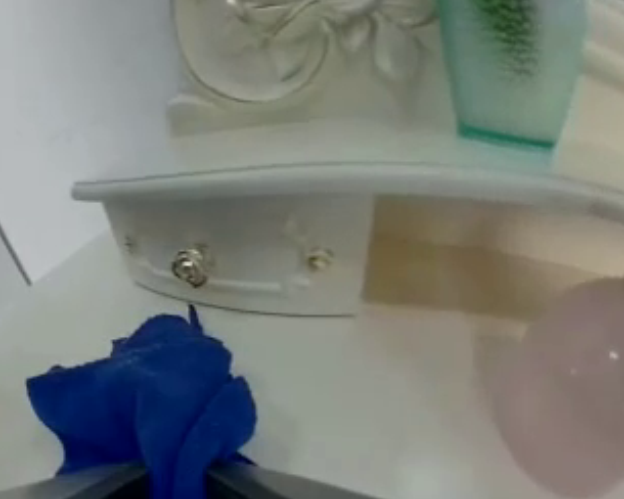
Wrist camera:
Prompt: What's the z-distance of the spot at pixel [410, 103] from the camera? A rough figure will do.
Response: 9 inches

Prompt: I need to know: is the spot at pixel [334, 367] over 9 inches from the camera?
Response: nope

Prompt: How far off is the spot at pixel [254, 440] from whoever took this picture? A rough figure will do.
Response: 5 inches

